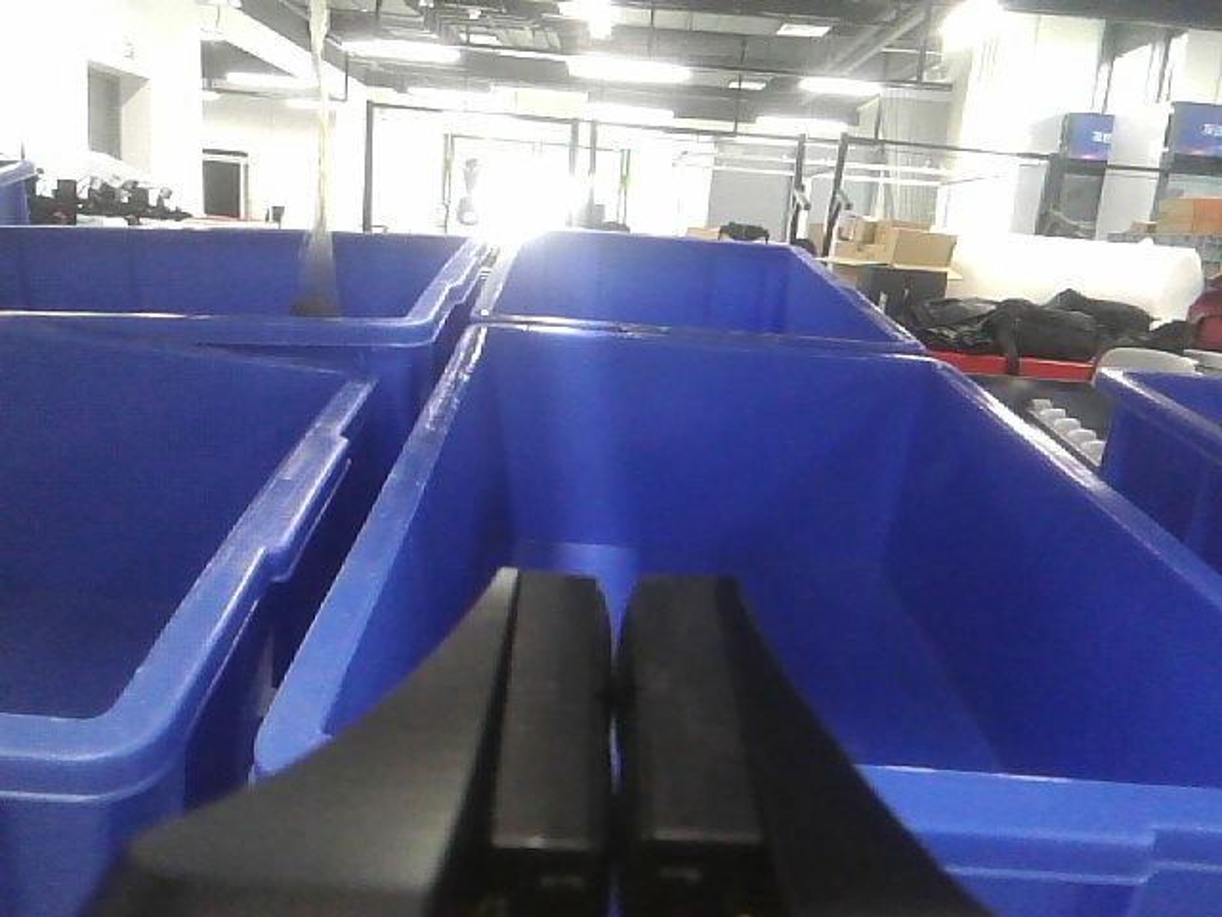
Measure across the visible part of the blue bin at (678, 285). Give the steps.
Physical size ≈ 34.7 cm
Edge pixels: (493, 272), (868, 300)
Apparent size = √((868 − 493)² + (300 − 272)²) = 376 px
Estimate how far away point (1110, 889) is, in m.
0.253
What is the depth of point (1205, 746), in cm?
37.3
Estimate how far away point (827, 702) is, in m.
0.566
